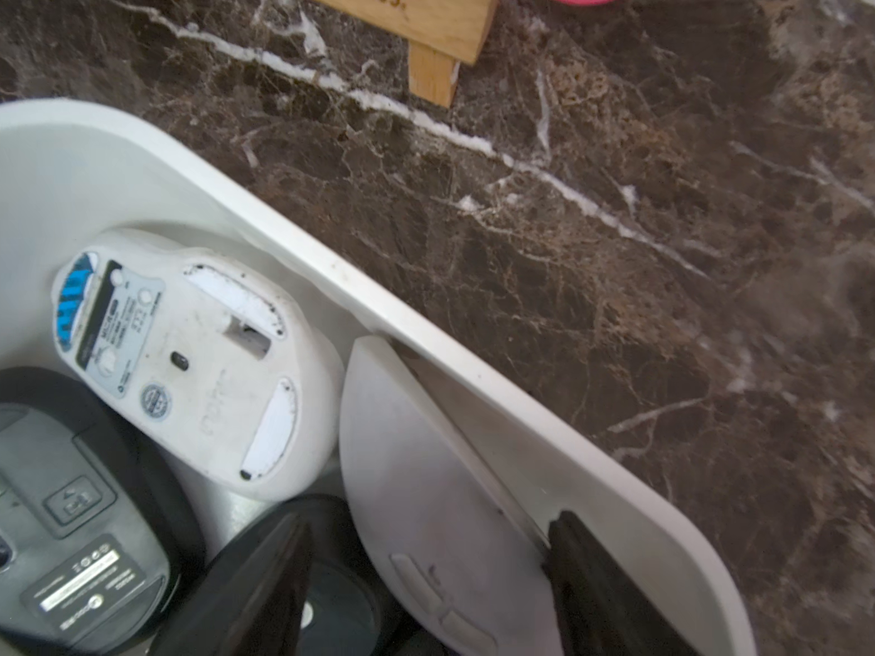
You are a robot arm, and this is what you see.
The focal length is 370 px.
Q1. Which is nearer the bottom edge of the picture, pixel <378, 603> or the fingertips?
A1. pixel <378, 603>

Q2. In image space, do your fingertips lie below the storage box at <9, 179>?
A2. yep

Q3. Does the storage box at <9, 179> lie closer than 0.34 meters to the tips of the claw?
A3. yep

